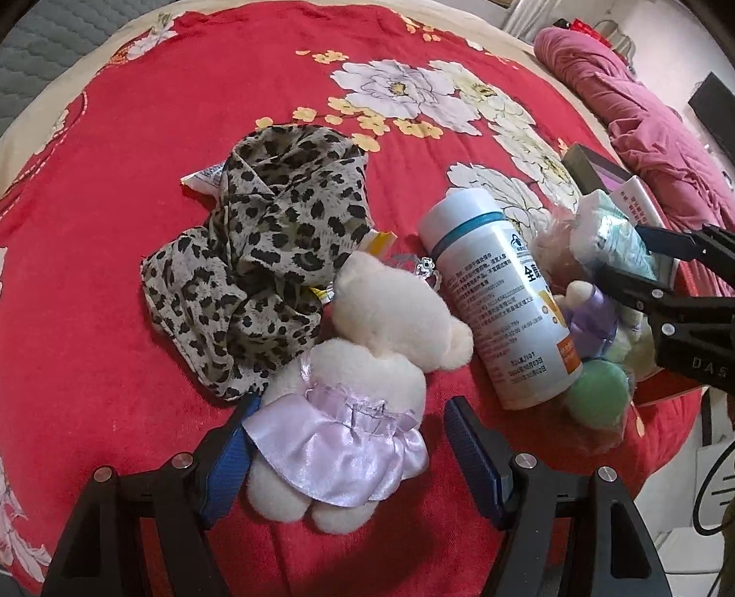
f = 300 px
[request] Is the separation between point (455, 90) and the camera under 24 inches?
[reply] yes
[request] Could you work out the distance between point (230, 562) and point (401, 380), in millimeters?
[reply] 102 millimeters
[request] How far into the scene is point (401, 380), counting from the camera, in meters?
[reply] 0.093 meters
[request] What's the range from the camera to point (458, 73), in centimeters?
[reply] 32.6 centimeters
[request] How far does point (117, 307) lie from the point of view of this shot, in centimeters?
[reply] 10.6 centimeters
